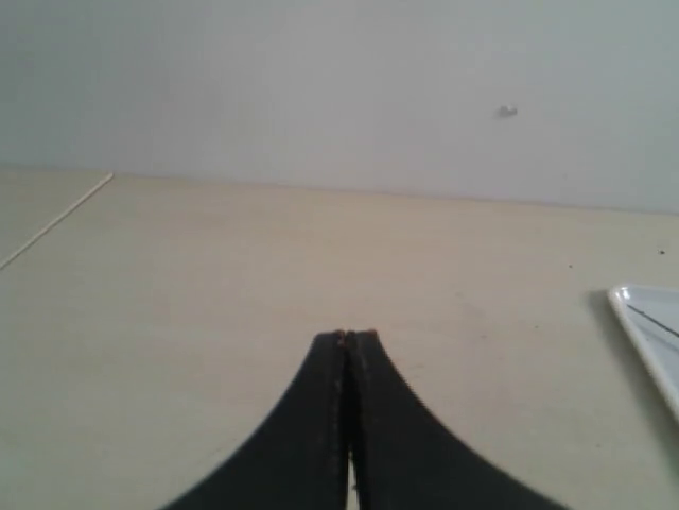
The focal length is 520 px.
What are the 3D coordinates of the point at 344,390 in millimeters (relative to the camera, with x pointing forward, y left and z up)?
(95, -1, -29)

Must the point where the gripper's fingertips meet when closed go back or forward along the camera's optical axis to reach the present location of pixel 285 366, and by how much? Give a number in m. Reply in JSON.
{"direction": "forward", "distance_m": 0.287}

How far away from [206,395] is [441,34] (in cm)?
46.3

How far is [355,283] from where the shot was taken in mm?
512

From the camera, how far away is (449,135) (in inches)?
26.08

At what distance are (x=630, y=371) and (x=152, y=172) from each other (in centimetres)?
60.4

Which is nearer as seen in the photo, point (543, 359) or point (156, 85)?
point (543, 359)

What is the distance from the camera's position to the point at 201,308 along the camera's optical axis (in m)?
0.467

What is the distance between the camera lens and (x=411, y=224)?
63.0 cm

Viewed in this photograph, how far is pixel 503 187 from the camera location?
2.269ft

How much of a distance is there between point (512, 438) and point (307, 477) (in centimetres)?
33.5

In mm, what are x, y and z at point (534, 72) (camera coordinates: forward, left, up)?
(617, -230, 186)

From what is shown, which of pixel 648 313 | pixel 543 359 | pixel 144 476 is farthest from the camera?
pixel 648 313

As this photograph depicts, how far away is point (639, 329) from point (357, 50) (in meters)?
0.414

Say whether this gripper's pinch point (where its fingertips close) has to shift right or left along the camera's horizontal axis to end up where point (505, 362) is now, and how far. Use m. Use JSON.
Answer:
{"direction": "right", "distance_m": 0.133}

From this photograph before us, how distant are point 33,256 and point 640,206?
0.720m

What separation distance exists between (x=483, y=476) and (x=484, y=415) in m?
0.336

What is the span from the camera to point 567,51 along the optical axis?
603mm

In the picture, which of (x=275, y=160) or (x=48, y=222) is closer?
(x=48, y=222)

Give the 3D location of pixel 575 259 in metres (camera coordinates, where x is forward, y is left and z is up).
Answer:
(0.572, -0.259, -0.031)

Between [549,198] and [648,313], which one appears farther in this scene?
[549,198]

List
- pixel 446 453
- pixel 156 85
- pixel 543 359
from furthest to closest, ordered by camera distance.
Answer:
pixel 156 85 > pixel 543 359 > pixel 446 453

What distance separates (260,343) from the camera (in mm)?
428

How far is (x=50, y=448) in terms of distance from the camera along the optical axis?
33.3 centimetres

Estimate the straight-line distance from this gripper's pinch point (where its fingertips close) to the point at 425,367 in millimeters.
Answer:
310

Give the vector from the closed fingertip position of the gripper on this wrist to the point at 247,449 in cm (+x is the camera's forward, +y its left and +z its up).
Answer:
(-4.6, 1.4, 0.1)

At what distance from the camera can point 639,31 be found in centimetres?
58.7
